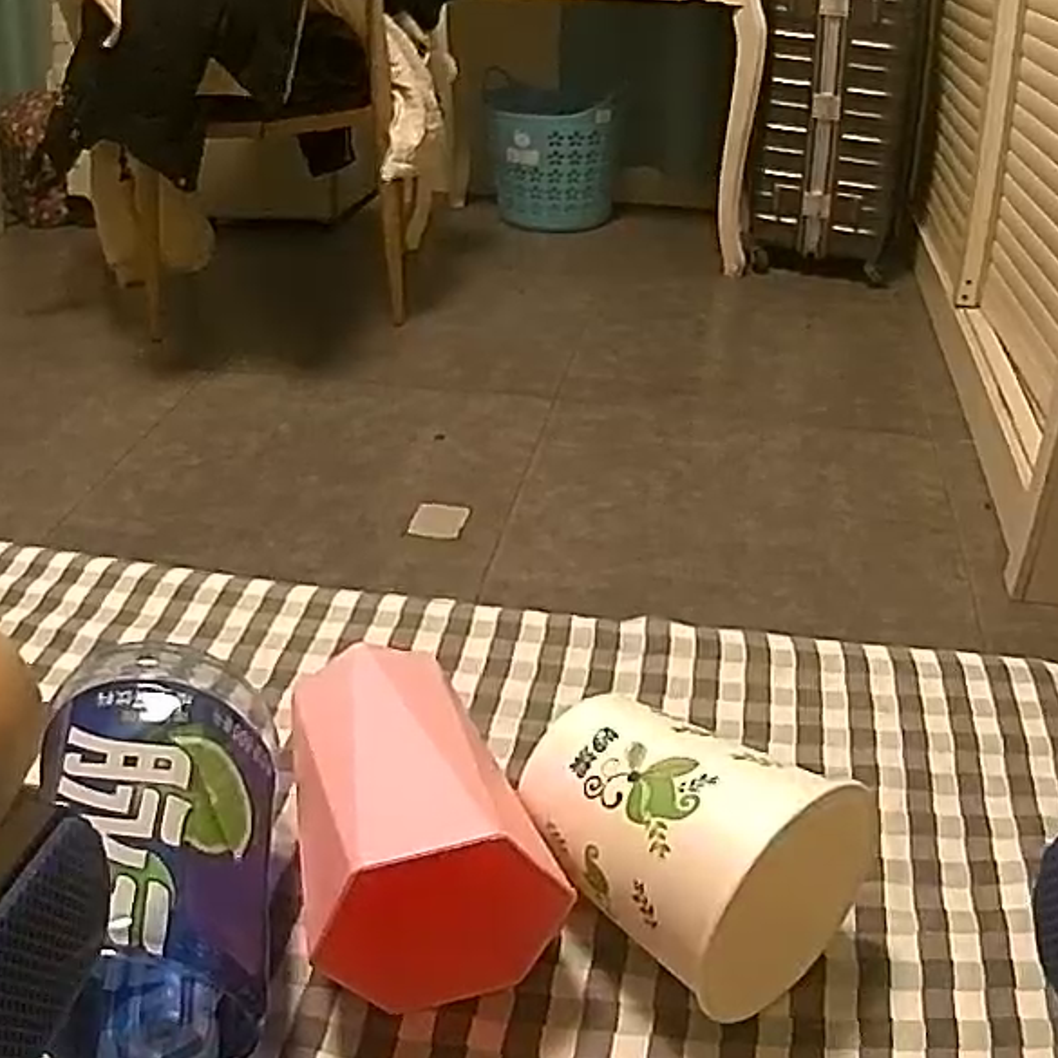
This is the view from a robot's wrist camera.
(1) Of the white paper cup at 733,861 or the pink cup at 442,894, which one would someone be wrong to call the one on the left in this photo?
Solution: The white paper cup
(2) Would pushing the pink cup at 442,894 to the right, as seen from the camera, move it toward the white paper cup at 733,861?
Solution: Yes
